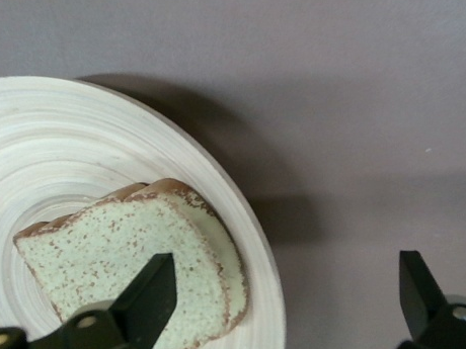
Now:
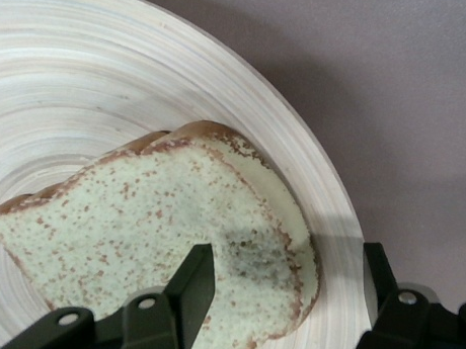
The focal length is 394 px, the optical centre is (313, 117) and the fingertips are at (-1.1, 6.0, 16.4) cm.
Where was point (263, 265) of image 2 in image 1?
[204, 285]
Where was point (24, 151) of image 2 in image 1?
[44, 190]
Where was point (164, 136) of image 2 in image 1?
[141, 189]
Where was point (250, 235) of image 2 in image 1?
[195, 263]
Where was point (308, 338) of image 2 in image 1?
[241, 341]
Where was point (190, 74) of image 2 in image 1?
[160, 147]
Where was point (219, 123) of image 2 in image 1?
[180, 181]
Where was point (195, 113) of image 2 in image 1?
[164, 173]
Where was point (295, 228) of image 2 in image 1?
[227, 260]
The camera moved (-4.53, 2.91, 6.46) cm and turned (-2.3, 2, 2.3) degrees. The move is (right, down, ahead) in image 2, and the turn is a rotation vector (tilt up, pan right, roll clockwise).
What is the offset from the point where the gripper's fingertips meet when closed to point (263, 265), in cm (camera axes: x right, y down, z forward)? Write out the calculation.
Match in image 1: (204, 285)
Lens distortion: small
Corrected for the turn = (204, 285) rotated by (2.3, -2, -2.3) degrees = (197, 273)
Parallax in x = 197 - 263 = -66 px
Pixels from centre = 197 - 313 = -116 px
Depth = (focal length * move right - pixels from centre * move ahead) / parallax = (394 * (-4.53) - (-116) * 6.46) / (-66) = (-1784.82 - (-749.36)) / (-66) = -1035.46 / (-66) = 15.7 cm
Right of the camera = (x - centre x) * depth / focal length = (263 - 313) * 15.7 / 394 = -2.0 cm
Down from the camera = (y - centre y) * depth / focal length = (265 - 117) * 15.7 / 394 = 5.9 cm
Offset = (right, down, depth) - fingertips = (-2.0, 5.9, 15.7) - (-1.1, 6.0, 16.4) = (-0.9, -0.1, -0.7) cm
Between the fingers? yes
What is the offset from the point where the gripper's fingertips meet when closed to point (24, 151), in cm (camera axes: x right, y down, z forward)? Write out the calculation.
Match in image 1: (44, 190)
Lens distortion: small
Corrected for the turn = (44, 190) rotated by (2.3, -2, -2.3) degrees = (28, 187)
Parallax in y = 187 - 151 = 36 px
Pixels from centre = 187 - 117 = 70 px
Depth = (focal length * move down - pixels from centre * move ahead) / parallax = (394 * 2.91 - 70 * 6.46) / 36 = (1146.54 - 452.2) / 36 = 694.34 / 36 = 19.3 cm
Right of the camera ~ -14.3 cm
Down from the camera ~ 1.7 cm
Offset = (right, down, depth) - fingertips = (-14.3, 1.7, 19.3) - (-1.1, 6.0, 16.4) = (-13.2, -4.3, 2.9) cm
Between the fingers? no
